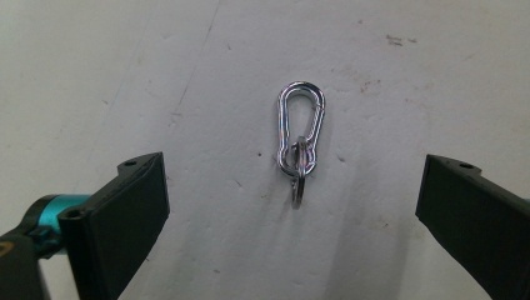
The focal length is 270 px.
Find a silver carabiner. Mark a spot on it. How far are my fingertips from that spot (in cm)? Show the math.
Where the fingertips would meet: at (289, 165), depth ≈ 11.2 cm
Silver carabiner: at (299, 89), depth ≈ 13.8 cm
Forward = object depth − fingertip depth = 13.8 − 11.2 = 2.6 cm
Right of the fingertips ≈ 0.7 cm
Down from the fingertips ≈ -3.7 cm
Total distance = √(forward² + right² + down²) = √(2.6² + 0.7² + (-3.7)²) = 4.6 cm
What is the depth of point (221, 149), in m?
0.131
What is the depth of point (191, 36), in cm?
15.2
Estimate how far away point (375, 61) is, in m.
0.142
